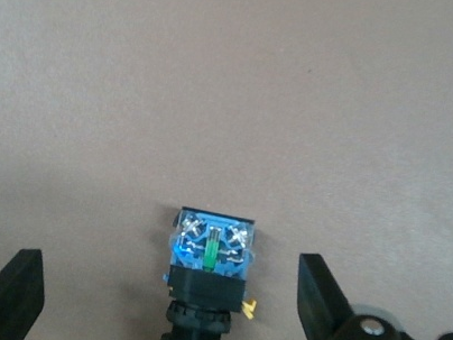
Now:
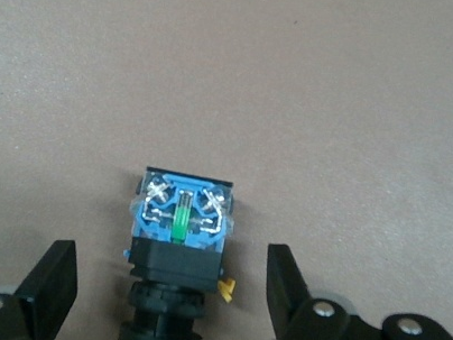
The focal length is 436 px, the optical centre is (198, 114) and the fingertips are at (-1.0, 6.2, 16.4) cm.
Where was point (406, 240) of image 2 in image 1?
[405, 266]
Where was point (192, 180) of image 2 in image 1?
[220, 218]
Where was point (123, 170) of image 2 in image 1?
[160, 202]
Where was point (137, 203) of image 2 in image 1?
[174, 237]
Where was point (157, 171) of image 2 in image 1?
[191, 210]
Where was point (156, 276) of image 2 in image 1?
[190, 298]
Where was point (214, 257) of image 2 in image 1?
[239, 283]
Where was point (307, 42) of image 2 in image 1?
[320, 88]
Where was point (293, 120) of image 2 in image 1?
[306, 159]
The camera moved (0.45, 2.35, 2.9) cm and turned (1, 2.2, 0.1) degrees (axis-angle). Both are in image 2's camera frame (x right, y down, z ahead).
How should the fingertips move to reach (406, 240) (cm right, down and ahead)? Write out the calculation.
Same point in image 1: (405, 266)
Lens distortion: small
Without the rotation = (405, 266) rotated by (-1, -2.2, -0.1) degrees = (386, 272)
Shift in y = 272 − 240 = 32 px
Pixels from centre = 272 − 114 = 158 px
Depth = (focal length × move down − pixels from centre × move ahead) ÷ shift = (436 × 2.35 − 158 × 2.9) ÷ 32 = (1024.6 − 458.2) ÷ 32 = 566.4 ÷ 32 = 17.7 cm
Right of the camera = (x − centre x) × depth ÷ focal length = (406 − 198) × 17.7 ÷ 436 = 8.4 cm
Down from the camera = (y − centre y) × depth ÷ focal length = (240 − 114) × 17.7 ÷ 436 = 5.1 cm
From the fingertips = (right, down, depth) − fingertips = (8.4, 5.1, 17.7) − (-1.0, 6.2, 16.4) = (9.4, -1.1, 1.3) cm
Between the fingers? no
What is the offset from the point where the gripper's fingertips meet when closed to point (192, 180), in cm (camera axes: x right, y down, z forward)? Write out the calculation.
Same point in image 1: (220, 218)
Lens distortion: small
Without the rotation = (220, 218) rotated by (-1, -2.2, -0.1) degrees = (203, 226)
Shift in y = 226 − 180 = 46 px
Pixels from centre = 226 − 114 = 112 px
Depth = (focal length × move down − pixels from centre × move ahead) ÷ shift = (436 × 2.35 − 112 × 2.9) ÷ 46 = (1024.6 − 324.8) ÷ 46 = 699.8 ÷ 46 = 15.2 cm
Right of the camera = (x − centre x) × depth ÷ focal length = (192 − 198) × 15.2 ÷ 436 = -0.2 cm
Down from the camera = (y − centre y) × depth ÷ focal length = (180 − 114) × 15.2 ÷ 436 = 2.3 cm
From the fingertips = (right, down, depth) − fingertips = (-0.2, 2.3, 15.2) − (-1.0, 6.2, 16.4) = (0.8, -3.9, -1.2) cm
Between the fingers? no
